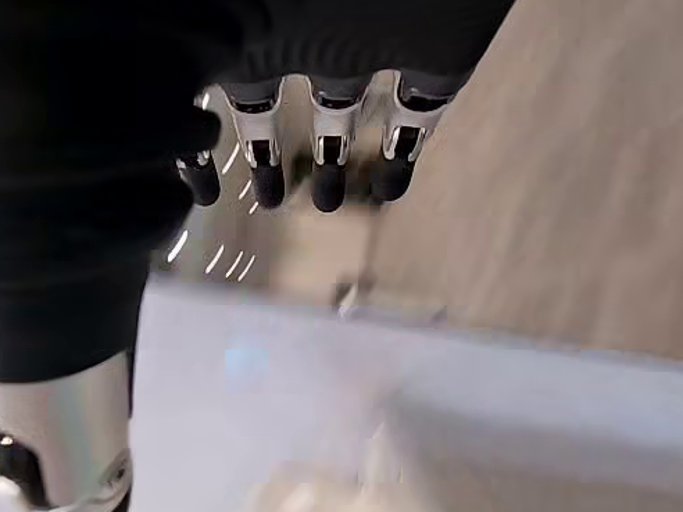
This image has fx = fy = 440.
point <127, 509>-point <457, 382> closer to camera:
Point <127, 509>
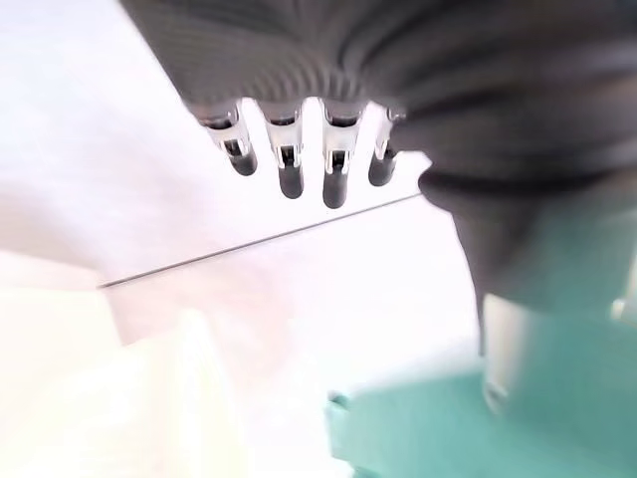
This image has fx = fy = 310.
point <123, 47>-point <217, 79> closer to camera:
Point <217, 79>
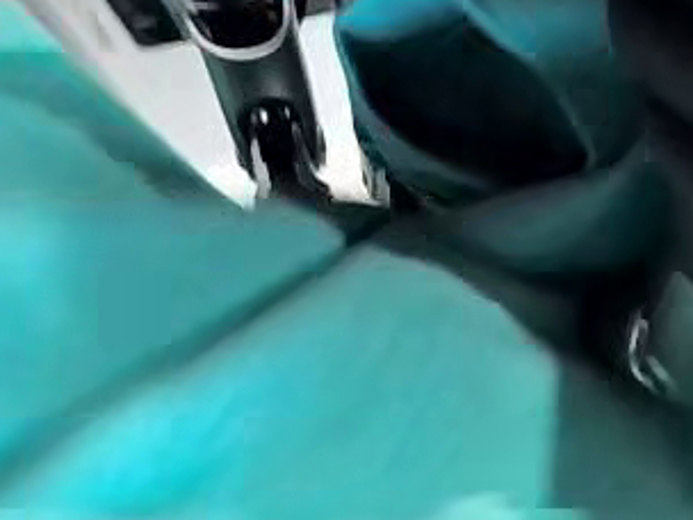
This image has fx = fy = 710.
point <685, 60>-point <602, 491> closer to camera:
Point <685, 60>
